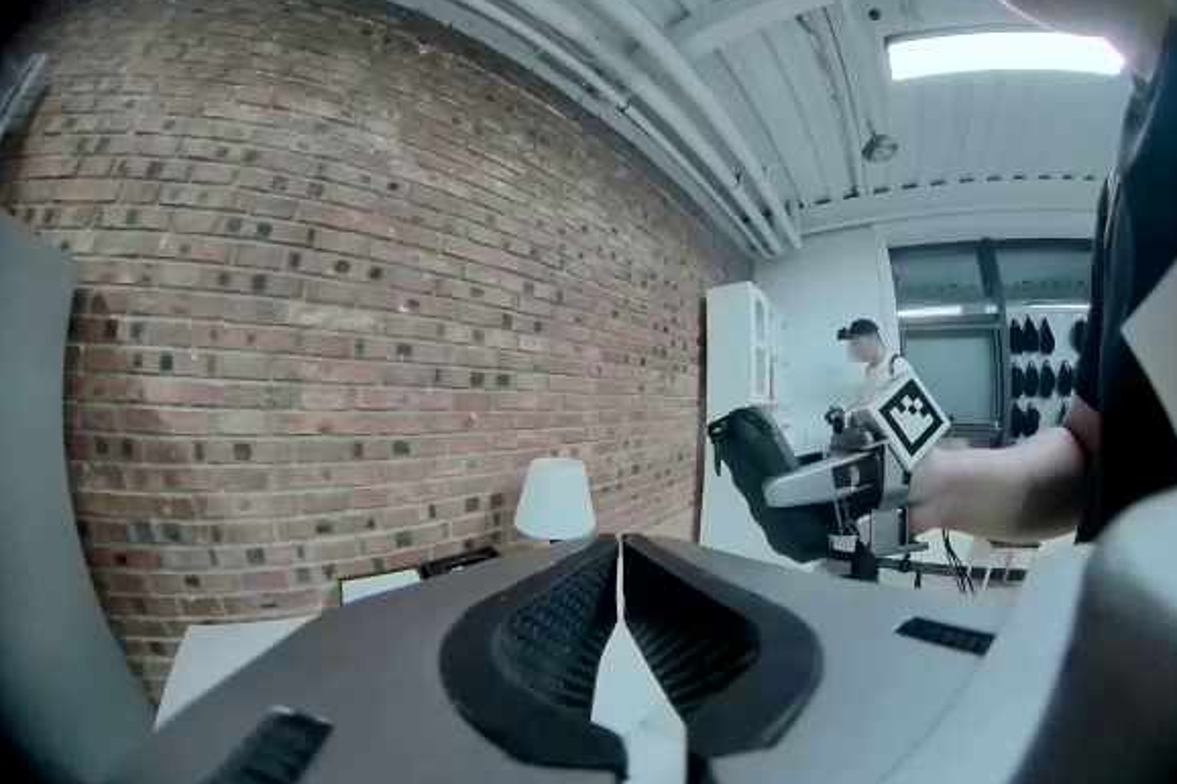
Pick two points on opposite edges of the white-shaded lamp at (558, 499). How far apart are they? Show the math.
Physical span ≈ 18.1 cm
Edges: (520, 499), (589, 499)
Span in the image = 589 − 520 = 69 px
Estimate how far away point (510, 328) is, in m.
0.894
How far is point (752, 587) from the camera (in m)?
0.068
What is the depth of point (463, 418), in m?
0.785
